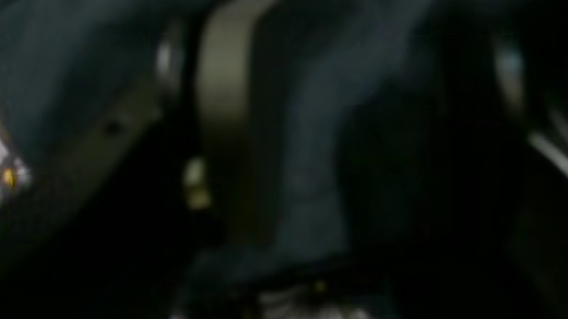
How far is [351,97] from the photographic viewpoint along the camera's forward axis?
126 millimetres

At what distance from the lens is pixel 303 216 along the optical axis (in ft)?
0.438

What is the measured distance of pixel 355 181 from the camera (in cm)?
12.6

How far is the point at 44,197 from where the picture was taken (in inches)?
2.84

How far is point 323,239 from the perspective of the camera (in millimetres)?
131

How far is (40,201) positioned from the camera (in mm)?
71
